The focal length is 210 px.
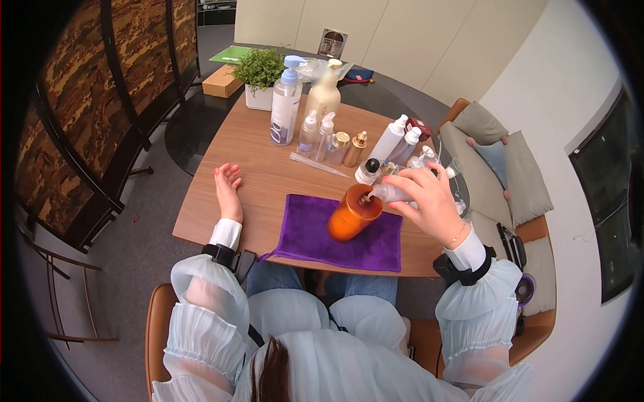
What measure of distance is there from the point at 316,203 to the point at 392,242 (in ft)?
0.667

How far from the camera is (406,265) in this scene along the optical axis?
45.6cm

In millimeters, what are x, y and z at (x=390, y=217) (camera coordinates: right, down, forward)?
(148, 48, 495)

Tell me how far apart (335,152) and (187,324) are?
1.606ft

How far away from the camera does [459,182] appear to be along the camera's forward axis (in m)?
0.691

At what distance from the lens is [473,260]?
0.242 meters

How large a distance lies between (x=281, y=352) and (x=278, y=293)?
23.7 centimetres

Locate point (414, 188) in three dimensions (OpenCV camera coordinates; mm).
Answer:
(115, -14, 266)

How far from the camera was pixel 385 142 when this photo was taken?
49.1 centimetres

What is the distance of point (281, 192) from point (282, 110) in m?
0.190

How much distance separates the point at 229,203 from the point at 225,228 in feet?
0.155

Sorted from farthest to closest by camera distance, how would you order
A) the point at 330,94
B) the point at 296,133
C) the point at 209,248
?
1. the point at 296,133
2. the point at 330,94
3. the point at 209,248

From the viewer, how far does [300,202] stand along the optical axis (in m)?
0.461

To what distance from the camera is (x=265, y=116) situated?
566mm

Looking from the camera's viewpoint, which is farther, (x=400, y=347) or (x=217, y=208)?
(x=400, y=347)

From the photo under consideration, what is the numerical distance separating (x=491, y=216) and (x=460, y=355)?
1147mm

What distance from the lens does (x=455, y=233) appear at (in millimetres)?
252

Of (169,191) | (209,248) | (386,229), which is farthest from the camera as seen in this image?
(169,191)

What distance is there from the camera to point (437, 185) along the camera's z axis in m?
0.264

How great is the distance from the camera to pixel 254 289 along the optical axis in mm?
470

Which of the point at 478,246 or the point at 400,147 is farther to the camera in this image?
the point at 400,147

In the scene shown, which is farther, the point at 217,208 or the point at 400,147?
the point at 400,147

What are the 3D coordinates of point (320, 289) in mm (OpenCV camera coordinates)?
(-46, 421, 880)
